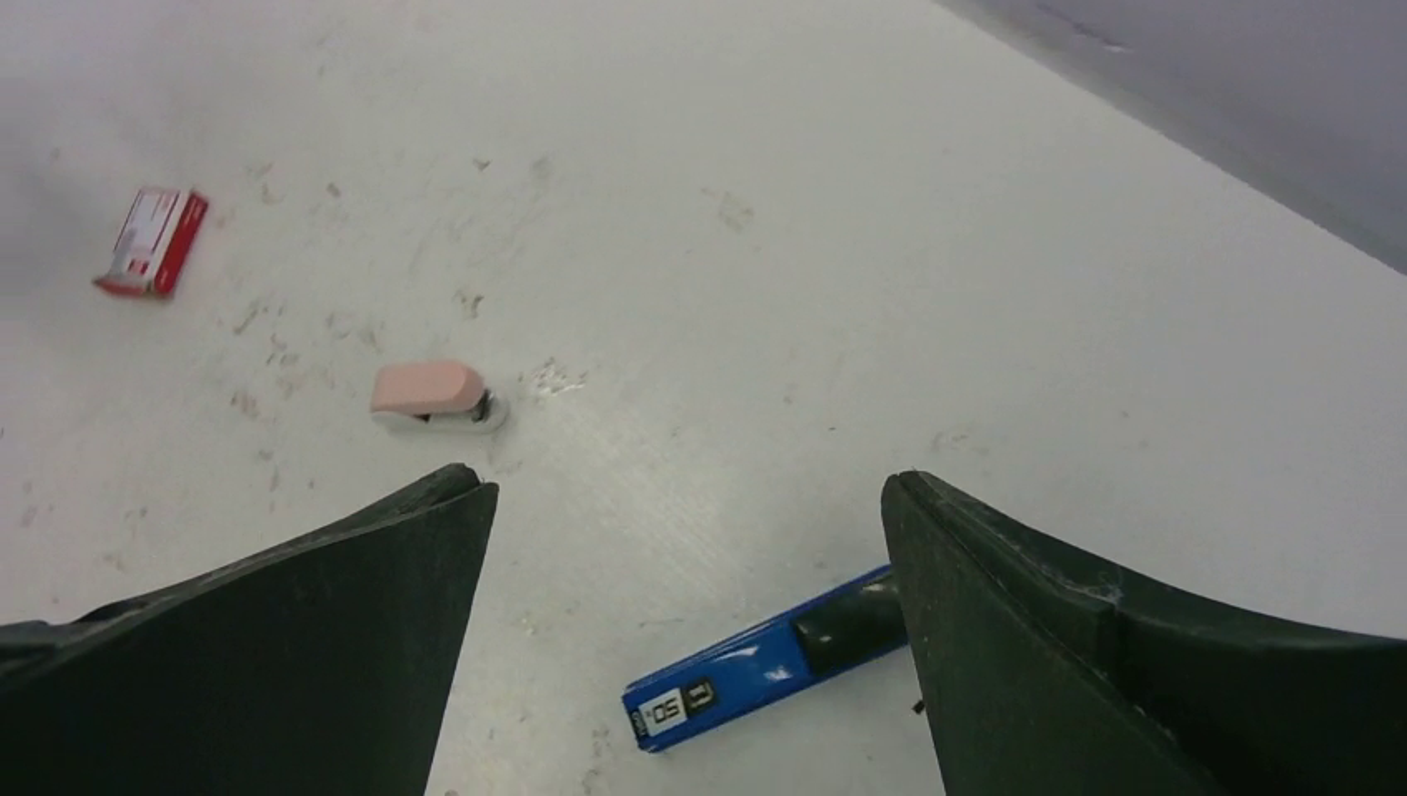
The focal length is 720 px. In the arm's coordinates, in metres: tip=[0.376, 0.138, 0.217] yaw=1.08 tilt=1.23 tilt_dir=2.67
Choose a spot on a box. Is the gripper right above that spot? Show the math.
Box: pixel (163, 216)
Going straight down, the gripper lands at: (713, 590)
Offset right in the image ≈ -0.322 m
Offset up in the image ≈ 0.212 m
Image right, in the arm's axes = (cos(yaw), sin(yaw)) = (cos(1.08), sin(1.08)) = (0.471, 0.882)
Image up, in the arm's axes = (-sin(yaw), cos(yaw)) = (-0.882, 0.471)
Move = offset right · image right + offset up · image up = -0.322 · (0.471, 0.882) + 0.212 · (-0.882, 0.471) = (-0.339, -0.184) m
New position = tip + move = (0.376, 0.138) + (-0.339, -0.184) = (0.037, -0.046) m
Length of the move = √((-0.339)² + (-0.184)²) = 0.386 m
Lined up (within 0.02 m)? 0.386 ≥ 0.02, so no
